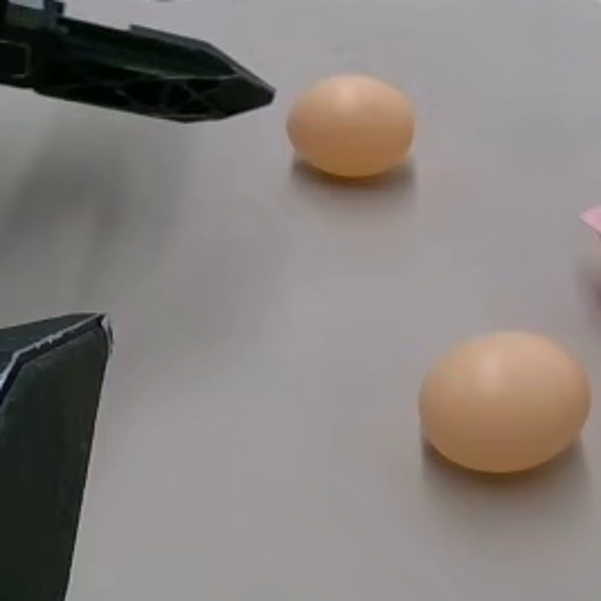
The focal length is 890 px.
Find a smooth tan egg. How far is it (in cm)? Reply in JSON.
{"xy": [503, 401], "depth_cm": 23.6}
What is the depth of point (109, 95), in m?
0.287
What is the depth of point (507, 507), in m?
0.247
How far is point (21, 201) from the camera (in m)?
0.324
